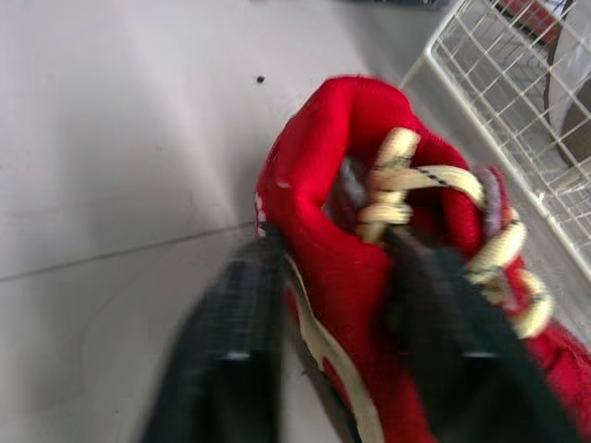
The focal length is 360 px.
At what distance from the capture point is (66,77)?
0.130 meters

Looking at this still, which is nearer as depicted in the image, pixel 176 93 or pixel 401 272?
pixel 401 272

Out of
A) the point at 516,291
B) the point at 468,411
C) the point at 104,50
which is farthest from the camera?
the point at 104,50

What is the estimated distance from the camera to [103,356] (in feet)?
0.305

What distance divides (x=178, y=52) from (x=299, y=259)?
0.378 feet

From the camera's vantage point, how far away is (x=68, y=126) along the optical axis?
0.398 ft

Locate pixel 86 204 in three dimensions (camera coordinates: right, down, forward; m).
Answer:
(-0.067, -0.004, 0.112)

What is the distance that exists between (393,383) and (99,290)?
0.082m

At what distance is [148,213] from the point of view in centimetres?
11.8

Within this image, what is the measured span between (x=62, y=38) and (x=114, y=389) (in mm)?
129

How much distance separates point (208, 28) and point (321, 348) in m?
0.151

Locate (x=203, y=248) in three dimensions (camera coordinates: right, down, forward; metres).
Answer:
(-0.032, 0.010, 0.118)

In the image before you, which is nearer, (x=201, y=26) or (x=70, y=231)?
(x=70, y=231)

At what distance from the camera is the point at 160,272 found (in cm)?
11.0

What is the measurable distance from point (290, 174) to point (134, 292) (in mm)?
56

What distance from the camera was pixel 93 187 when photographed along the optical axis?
0.115 meters

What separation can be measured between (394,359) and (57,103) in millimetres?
133

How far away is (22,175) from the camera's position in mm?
108

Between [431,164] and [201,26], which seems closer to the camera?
[431,164]

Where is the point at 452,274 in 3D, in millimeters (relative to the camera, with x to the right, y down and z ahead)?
(30, 11, 72)

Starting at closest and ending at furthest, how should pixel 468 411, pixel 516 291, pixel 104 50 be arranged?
pixel 468 411
pixel 516 291
pixel 104 50

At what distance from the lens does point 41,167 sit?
112 mm

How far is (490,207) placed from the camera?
0.094 metres
